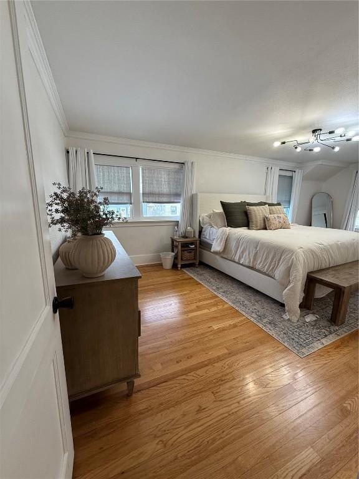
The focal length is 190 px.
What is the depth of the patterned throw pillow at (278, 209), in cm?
356.4
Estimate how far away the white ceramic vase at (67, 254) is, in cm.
113.5
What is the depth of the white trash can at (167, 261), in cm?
357.6
